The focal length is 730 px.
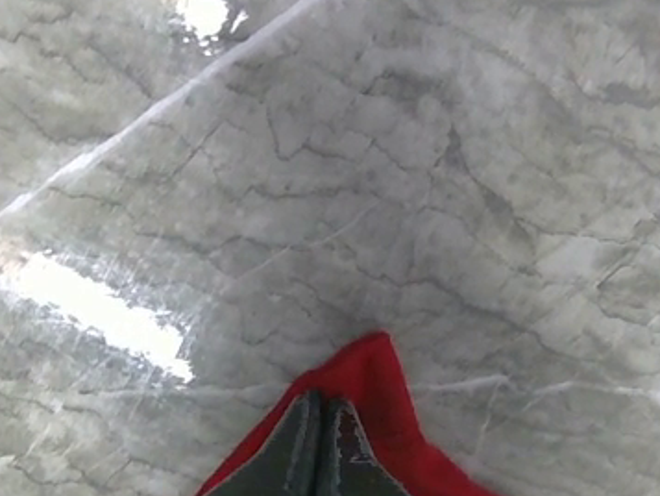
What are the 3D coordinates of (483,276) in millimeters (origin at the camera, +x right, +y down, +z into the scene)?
(31, 6, 147)

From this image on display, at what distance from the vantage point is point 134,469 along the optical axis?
0.153 m

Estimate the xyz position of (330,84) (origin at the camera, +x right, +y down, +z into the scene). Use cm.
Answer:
(0.0, -3.0, 13.7)

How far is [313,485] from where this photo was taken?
9.7 cm

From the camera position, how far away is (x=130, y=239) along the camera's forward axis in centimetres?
14.2

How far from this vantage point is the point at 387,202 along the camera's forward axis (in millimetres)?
143

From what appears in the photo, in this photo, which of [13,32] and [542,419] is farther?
[542,419]

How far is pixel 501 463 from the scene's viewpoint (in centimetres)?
15.6

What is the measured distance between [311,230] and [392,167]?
0.020 m

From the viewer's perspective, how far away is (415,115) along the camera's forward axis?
0.457 feet

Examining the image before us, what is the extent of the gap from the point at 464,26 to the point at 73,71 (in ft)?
0.234

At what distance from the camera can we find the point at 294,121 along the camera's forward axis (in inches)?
5.46

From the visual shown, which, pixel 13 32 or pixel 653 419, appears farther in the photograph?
pixel 653 419

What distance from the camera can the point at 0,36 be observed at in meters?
0.133

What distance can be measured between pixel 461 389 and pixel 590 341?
2.9 centimetres

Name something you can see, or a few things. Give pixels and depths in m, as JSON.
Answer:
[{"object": "red cloth", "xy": [403, 437], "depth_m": 0.154}]

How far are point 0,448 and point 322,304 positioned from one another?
0.245ft
